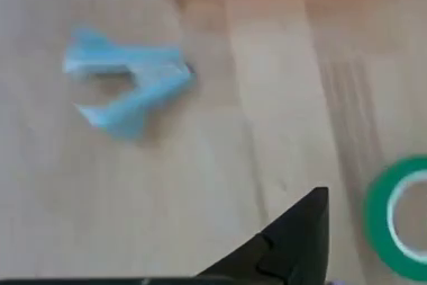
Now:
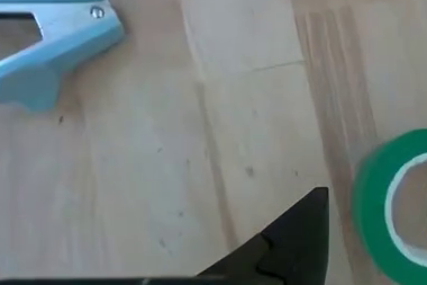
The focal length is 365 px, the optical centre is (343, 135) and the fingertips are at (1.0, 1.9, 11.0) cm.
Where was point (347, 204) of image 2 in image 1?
[359, 214]
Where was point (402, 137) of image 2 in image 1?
[403, 160]
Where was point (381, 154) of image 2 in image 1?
[386, 173]
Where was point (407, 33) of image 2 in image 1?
[407, 78]
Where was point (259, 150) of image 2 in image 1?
[290, 169]
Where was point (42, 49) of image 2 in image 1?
[135, 94]
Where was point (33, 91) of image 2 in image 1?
[127, 125]
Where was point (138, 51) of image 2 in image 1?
[203, 94]
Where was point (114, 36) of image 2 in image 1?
[186, 85]
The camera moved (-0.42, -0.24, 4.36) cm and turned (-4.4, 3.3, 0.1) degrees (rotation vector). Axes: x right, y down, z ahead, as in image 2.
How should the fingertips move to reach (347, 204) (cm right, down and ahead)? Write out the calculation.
Match in image 1: (359, 214)
Lens distortion: small
With the camera's turn undone = (359, 214) rotated by (4.4, -3.3, -0.1) degrees = (338, 185)
Parallax in y = 185 − 204 = -19 px
Pixels from centre = 185 − 135 = 50 px
Depth = (focal length × move down − pixels from centre × move ahead) / parallax = (365 × (-0.24) − 50 × 4.36) / (-19) = (-87.6 − 218) / (-19) = -305.6 / (-19) = 16.1 cm
Right of the camera = (x − centre x) × depth / focal length = (347 − 343) × 16.1 / 365 = 0.2 cm
Down from the camera = (y − centre y) × depth / focal length = (204 − 135) × 16.1 / 365 = 3.0 cm
From the fingertips = (right, down, depth) − fingertips = (0.2, 3.0, 16.1) − (1.0, 1.9, 11.0) = (-0.8, 1.1, 5.1) cm
Between the fingers? no
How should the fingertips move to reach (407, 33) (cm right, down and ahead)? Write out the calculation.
Match in image 1: (407, 78)
Lens distortion: small
With the camera's turn undone = (407, 78) rotated by (4.4, -3.3, -0.1) degrees = (386, 49)
Parallax in x = 386 − 407 = -21 px
Pixels from centre = 386 − 343 = 43 px
Depth = (focal length × move right − pixels from centre × move ahead) / parallax = (365 × (-0.42) − 43 × 4.36) / (-21) = (-153.3 − 187.48) / (-21) = -340.78 / (-21) = 16.2 cm
Right of the camera = (x − centre x) × depth / focal length = (407 − 343) × 16.2 / 365 = 2.8 cm
Down from the camera = (y − centre y) × depth / focal length = (33 − 135) × 16.2 / 365 = -4.5 cm
From the fingertips = (right, down, depth) − fingertips = (2.8, -4.5, 16.2) − (1.0, 1.9, 11.0) = (1.8, -6.4, 5.2) cm
Between the fingers? no
